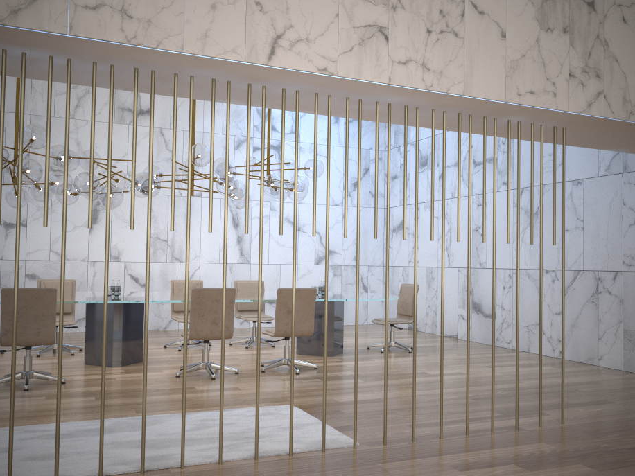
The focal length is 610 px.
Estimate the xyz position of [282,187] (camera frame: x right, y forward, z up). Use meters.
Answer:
(-0.23, 4.10, 0.34)

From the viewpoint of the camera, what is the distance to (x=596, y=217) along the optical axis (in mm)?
8196

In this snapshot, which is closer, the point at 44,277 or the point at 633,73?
the point at 633,73

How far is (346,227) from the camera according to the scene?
14.1 feet

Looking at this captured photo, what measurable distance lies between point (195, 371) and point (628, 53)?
5.42 metres

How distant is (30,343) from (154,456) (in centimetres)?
280

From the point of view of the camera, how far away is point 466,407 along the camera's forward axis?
4.66 m

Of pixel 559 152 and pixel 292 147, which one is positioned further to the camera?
pixel 292 147

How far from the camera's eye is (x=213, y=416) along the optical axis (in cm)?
500

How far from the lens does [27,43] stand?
3.50 meters

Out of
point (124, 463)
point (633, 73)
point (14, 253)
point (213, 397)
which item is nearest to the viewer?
point (124, 463)

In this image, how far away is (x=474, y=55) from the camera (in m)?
4.45

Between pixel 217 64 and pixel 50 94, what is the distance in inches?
38.7

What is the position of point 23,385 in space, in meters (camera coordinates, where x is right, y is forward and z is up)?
(-2.96, 6.16, -1.49)

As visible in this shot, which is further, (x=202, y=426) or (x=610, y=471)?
(x=202, y=426)

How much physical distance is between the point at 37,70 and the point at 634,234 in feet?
22.7

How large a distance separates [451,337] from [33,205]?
7.64 metres

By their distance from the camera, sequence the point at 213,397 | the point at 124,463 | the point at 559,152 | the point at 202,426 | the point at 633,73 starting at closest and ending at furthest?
the point at 124,463 < the point at 202,426 < the point at 633,73 < the point at 213,397 < the point at 559,152

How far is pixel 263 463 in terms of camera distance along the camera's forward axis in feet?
12.8

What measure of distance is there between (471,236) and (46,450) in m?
8.03

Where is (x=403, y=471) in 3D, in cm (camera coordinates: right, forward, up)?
(54, 381, -145)

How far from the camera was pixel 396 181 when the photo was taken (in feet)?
42.4

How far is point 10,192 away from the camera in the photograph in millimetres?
7683
